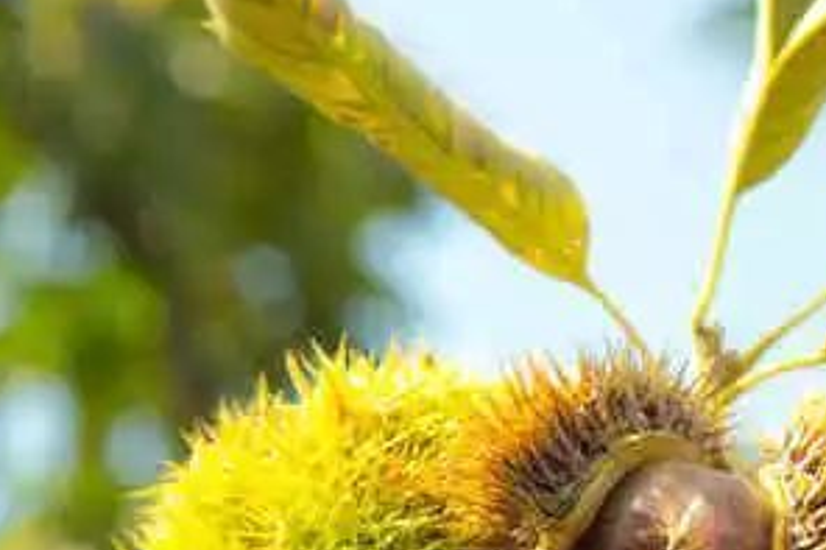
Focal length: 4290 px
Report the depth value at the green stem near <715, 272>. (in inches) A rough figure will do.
around 24 inches

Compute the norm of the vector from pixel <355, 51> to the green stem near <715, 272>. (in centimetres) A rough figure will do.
around 6 centimetres

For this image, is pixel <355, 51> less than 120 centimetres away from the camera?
yes

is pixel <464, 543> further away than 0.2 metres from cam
yes

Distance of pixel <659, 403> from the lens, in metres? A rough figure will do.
around 0.58 metres

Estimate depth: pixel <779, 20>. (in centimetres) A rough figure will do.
around 61 centimetres

